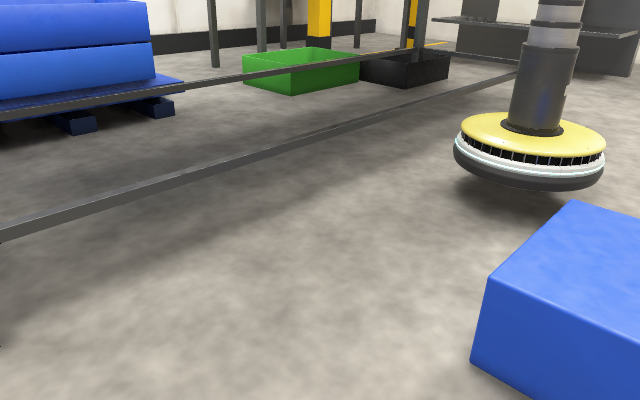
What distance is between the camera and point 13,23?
1.89m

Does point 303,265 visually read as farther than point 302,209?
No

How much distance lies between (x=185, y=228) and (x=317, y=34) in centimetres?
266.1

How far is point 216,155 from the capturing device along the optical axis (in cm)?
197.7

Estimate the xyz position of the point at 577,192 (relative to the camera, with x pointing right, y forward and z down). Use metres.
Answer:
(0.970, 1.723, -0.028)

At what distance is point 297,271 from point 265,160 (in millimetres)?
821

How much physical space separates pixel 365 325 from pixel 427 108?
2009 millimetres

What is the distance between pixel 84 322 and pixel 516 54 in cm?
446.8

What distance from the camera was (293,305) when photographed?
1.09 m

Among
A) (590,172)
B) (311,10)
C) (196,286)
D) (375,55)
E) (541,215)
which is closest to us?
(196,286)

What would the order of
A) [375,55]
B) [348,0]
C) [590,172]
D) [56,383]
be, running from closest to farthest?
1. [56,383]
2. [590,172]
3. [375,55]
4. [348,0]

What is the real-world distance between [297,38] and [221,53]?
1300 millimetres

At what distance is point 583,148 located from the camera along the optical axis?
53.72 inches

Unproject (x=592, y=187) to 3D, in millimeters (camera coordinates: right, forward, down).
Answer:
(1054, 1769, -48)

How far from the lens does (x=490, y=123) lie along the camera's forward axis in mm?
1564

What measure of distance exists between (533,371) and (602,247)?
308mm

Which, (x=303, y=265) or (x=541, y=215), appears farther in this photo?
(x=541, y=215)

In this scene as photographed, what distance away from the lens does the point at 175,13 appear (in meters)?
4.29

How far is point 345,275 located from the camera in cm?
120.9

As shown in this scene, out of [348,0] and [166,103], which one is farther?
[348,0]

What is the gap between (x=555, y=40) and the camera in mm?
1345

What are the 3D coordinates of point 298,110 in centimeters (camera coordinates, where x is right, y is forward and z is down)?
(-12.5, 266.4, -52.1)

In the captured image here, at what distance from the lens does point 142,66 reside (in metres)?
2.33
